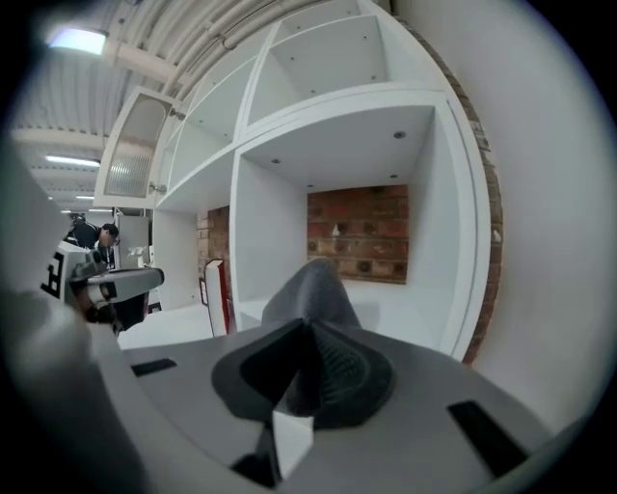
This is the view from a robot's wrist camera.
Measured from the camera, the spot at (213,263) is 46 centimetres away.
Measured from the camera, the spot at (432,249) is 15 centimetres away.
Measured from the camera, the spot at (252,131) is 18 centimetres away.
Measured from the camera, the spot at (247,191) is 21 centimetres away.
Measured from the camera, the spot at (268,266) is 26 centimetres away.
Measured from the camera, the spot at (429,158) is 13 centimetres away.
